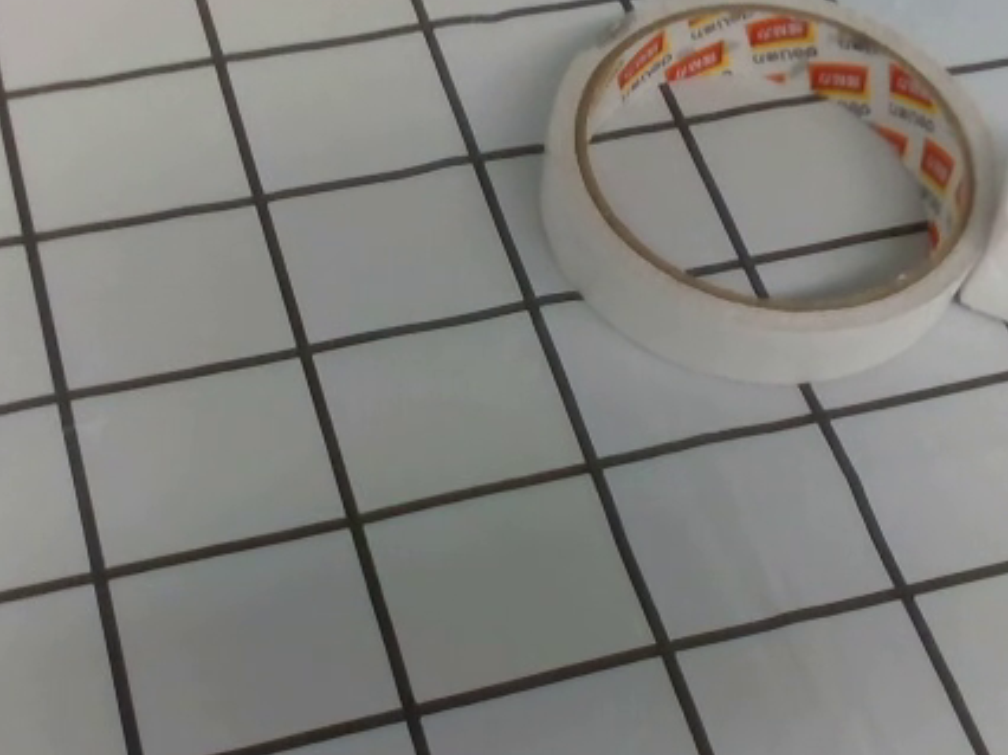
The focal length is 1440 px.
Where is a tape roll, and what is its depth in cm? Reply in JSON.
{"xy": [786, 39], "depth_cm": 36.7}
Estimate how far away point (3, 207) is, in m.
0.336
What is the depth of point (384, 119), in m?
0.359
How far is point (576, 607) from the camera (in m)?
0.295
